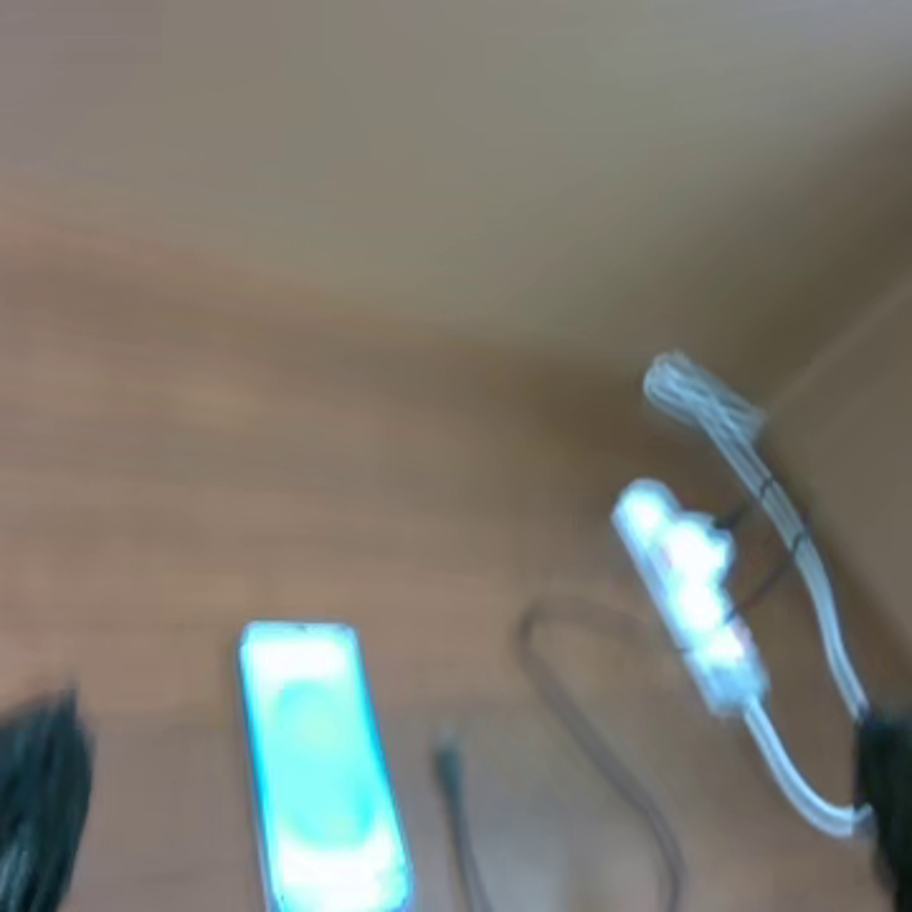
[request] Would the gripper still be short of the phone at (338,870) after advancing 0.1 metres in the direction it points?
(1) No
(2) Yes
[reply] (2)
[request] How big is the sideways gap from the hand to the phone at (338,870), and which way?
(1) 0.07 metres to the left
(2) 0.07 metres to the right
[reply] (1)
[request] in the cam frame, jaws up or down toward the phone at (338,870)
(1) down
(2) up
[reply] (1)
